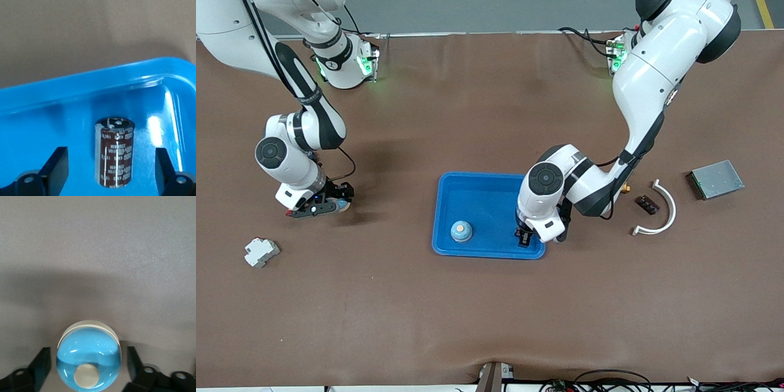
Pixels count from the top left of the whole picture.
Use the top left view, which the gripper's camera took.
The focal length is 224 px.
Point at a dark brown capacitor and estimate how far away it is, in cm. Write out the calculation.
Position in the image: (116, 153)
Opposite edges: (115, 117), (115, 188)
Size in the image = 188 - 117 = 71 px
True size ≈ 5.3 cm
Depth = focal length × true size / size in the image = 224 × 5.3 / 71 = 16.7 cm
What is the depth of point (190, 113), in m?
0.169
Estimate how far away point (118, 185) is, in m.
0.168
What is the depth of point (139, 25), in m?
0.175
